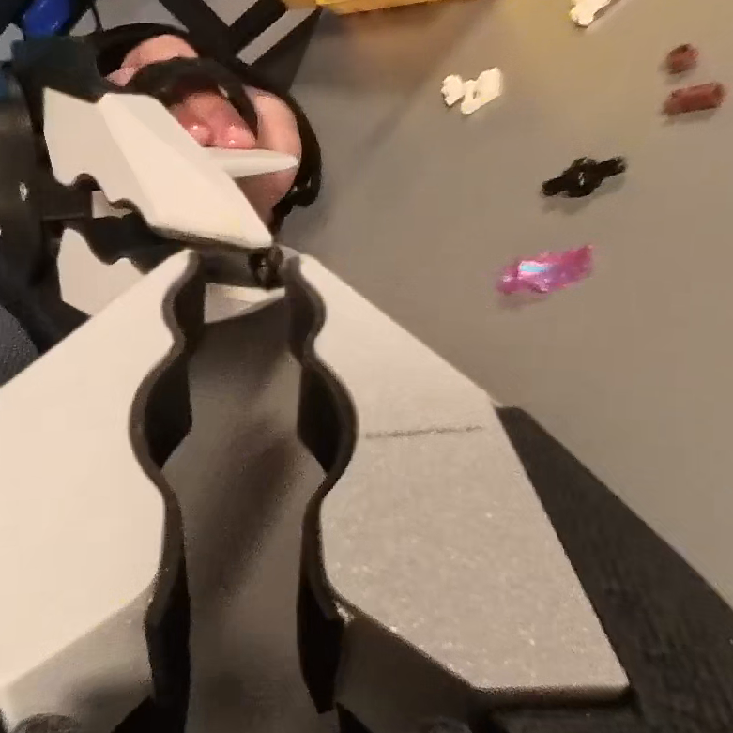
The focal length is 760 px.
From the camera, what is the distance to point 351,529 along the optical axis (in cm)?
8.0

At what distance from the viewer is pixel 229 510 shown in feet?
0.817

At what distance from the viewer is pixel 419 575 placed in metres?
0.076

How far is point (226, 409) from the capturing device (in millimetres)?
291

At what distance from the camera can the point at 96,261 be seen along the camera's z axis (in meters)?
0.203

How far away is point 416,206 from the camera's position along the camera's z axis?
0.928 ft

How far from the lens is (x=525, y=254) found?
224 mm

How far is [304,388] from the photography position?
0.106 meters
